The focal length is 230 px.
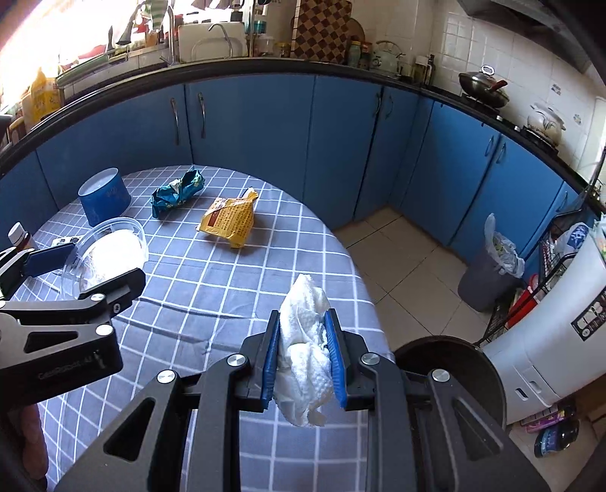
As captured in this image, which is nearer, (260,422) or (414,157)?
(260,422)

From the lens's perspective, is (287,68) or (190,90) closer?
(190,90)

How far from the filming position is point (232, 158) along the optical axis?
1.867ft

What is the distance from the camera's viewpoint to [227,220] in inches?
8.32

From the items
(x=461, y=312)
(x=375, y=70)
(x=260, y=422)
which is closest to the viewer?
(x=260, y=422)

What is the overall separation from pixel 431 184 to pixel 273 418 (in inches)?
50.92

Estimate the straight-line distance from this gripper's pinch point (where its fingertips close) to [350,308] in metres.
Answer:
0.068

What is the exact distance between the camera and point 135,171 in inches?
16.10

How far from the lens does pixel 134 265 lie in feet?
0.412

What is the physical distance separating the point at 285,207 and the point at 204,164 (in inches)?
15.33

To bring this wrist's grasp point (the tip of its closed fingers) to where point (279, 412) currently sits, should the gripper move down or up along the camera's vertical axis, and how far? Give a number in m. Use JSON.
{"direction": "down", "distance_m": 0.065}

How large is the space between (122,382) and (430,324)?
101.8cm

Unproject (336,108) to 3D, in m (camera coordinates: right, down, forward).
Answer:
(0.117, -0.502, 0.668)

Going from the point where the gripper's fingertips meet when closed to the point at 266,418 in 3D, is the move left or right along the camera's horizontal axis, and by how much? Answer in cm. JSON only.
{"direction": "left", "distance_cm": 2.4}

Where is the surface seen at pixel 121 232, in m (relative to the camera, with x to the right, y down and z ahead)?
(-0.142, -0.020, 0.142)

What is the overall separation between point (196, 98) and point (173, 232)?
0.383 m

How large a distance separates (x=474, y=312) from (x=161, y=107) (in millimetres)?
1402

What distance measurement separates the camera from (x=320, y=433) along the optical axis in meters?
0.118

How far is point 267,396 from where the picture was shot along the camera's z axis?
0.218 feet

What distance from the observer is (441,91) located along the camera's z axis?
107.0cm

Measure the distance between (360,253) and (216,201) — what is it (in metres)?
0.954

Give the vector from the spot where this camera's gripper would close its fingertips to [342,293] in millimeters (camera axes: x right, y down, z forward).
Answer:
(33, -6, 66)

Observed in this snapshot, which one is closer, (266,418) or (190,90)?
(266,418)

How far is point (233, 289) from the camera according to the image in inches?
7.47

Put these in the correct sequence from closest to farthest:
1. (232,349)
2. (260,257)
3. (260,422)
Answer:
(260,422)
(232,349)
(260,257)

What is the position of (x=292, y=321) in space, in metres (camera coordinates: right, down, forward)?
(-0.005, 0.031, 0.110)

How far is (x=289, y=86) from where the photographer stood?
1.697ft
